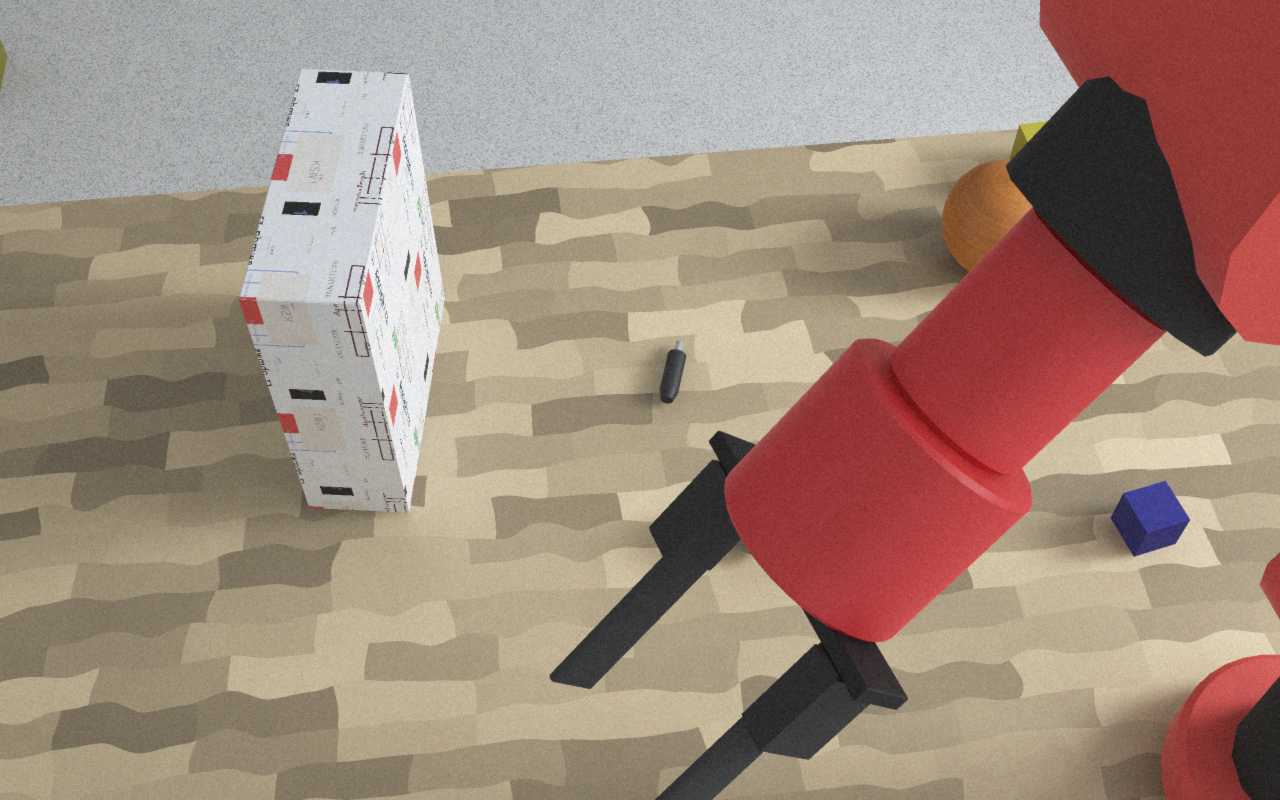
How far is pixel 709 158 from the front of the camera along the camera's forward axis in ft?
3.497

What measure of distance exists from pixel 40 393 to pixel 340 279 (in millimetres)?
315

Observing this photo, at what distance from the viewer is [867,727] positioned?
0.815 meters

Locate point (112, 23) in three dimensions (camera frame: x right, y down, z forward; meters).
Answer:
(-0.755, -0.539, 2.110)

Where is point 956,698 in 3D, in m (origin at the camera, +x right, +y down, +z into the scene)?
(0.177, 0.167, 0.825)

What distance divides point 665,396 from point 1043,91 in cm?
130.7

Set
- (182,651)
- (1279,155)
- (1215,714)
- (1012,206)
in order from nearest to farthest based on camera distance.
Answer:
(1279,155), (1215,714), (182,651), (1012,206)

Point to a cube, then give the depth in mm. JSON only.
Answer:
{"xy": [1150, 518], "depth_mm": 860}

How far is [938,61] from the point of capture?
2075 millimetres

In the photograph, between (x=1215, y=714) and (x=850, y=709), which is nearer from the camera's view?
(x=850, y=709)

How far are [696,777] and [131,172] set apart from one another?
1686 mm

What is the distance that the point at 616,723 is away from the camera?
0.815 m

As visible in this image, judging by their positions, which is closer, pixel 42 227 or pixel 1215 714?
pixel 1215 714

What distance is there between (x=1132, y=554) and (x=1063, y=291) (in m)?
0.530

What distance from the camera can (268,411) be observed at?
935mm

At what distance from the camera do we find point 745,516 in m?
0.436

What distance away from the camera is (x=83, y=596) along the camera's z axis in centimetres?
85.8

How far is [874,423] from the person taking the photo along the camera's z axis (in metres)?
0.412
